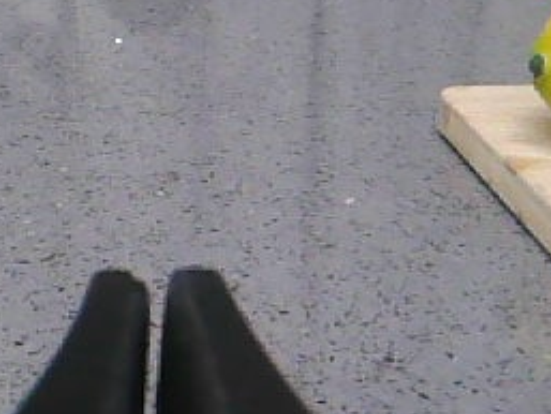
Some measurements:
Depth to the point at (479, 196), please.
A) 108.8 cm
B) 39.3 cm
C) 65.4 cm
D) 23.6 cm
B)
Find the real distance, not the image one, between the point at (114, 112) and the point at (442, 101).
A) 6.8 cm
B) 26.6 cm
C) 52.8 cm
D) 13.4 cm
D)
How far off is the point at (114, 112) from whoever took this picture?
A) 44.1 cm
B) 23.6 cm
A)
